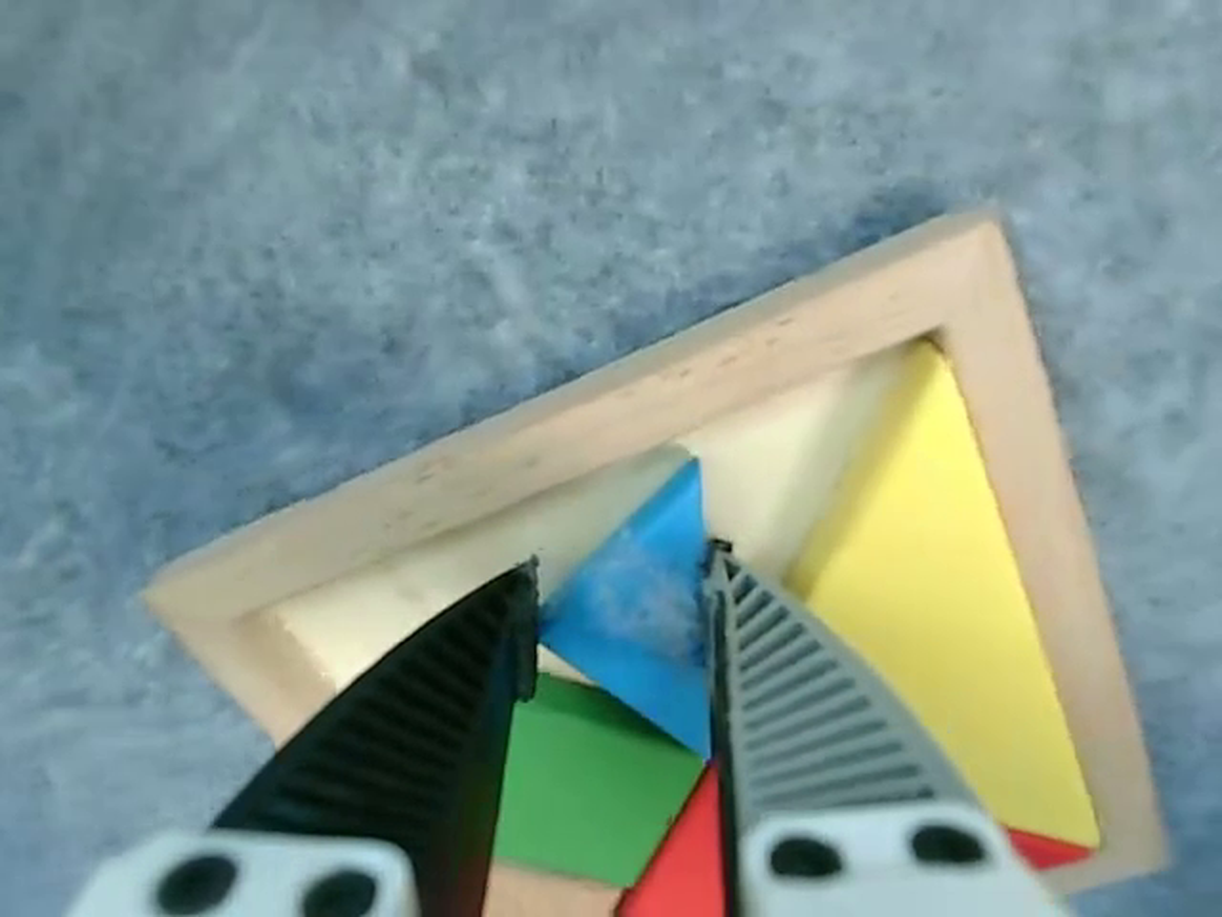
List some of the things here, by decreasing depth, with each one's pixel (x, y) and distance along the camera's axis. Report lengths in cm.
red block: [682, 875]; 14.2 cm
red block: [1043, 853]; 13.9 cm
green block: [592, 789]; 13.4 cm
wooden tray: [291, 606]; 12.8 cm
yellow triangular block: [911, 562]; 11.3 cm

